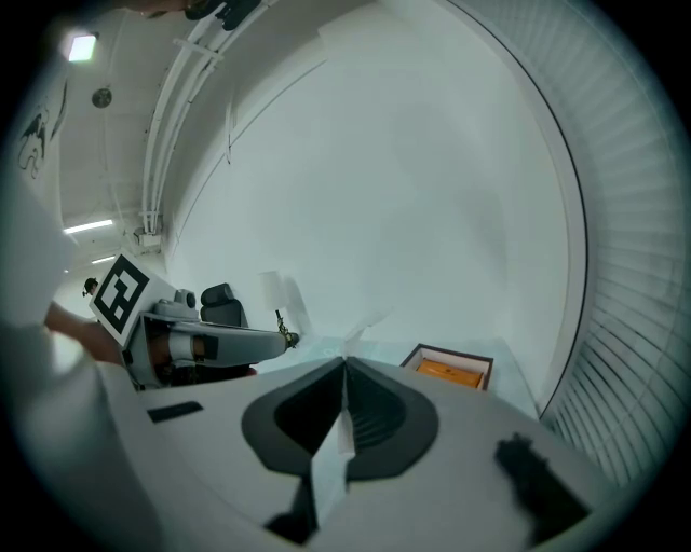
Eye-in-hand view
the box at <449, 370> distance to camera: 315 millimeters.
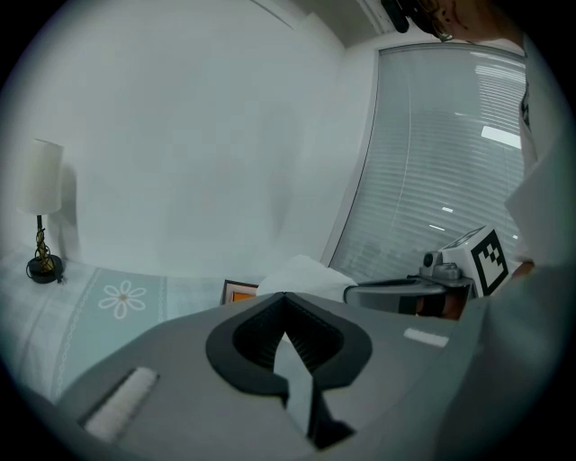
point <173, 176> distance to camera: 344 millimeters.
